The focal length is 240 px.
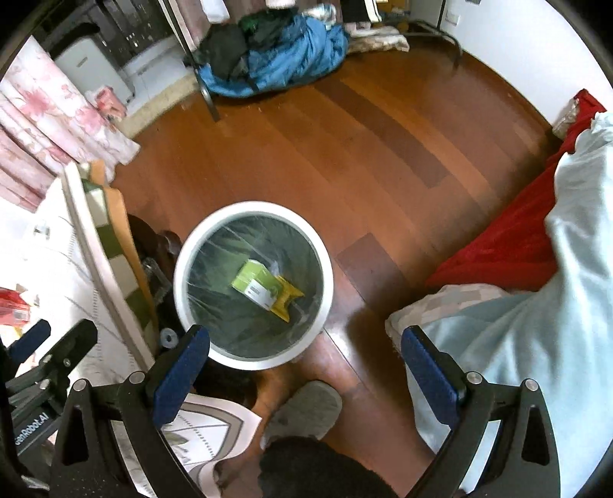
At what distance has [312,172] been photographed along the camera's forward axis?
66.2cm

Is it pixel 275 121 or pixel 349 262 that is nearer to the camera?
pixel 349 262

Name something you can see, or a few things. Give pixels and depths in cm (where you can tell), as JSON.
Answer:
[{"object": "grey slipper", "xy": [306, 408], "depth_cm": 45.6}, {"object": "yellow wrapper", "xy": [288, 299], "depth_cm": 54.4}, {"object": "red blanket", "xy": [510, 238]}, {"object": "white patterned cloth", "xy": [45, 268]}, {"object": "red packet", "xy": [11, 308]}, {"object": "green box", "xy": [258, 282], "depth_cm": 47.5}]

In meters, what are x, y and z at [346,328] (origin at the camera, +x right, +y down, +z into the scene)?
(0.100, 0.169, 0.553)

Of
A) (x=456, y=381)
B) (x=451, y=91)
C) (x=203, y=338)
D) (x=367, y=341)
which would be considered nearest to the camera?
(x=456, y=381)

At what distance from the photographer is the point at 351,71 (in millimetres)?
775

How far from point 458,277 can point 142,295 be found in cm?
59.5

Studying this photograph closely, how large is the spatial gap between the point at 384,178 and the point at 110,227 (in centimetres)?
70.8

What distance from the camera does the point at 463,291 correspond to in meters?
0.245

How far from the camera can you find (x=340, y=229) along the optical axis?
0.613 m

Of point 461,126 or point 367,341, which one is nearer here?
point 367,341

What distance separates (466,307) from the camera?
0.654ft

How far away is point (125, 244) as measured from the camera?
15.42 inches

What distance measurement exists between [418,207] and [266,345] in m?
0.533

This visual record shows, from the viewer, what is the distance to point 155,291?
530 mm

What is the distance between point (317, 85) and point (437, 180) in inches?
23.62

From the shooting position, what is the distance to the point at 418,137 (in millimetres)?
658

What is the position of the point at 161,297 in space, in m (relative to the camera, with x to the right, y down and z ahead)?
(-0.379, 0.101, 0.534)
